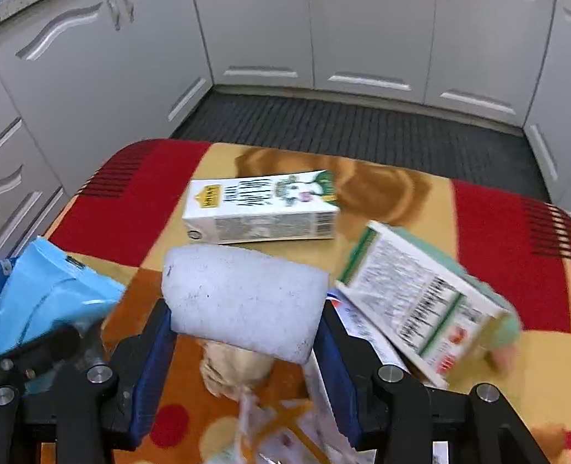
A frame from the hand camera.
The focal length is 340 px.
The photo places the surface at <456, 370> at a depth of 14.6 cm.
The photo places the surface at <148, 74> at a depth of 95.5 cm.
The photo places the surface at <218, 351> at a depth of 18.9 cm.
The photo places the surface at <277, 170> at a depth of 33.8 cm.
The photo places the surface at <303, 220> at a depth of 25.7 cm.
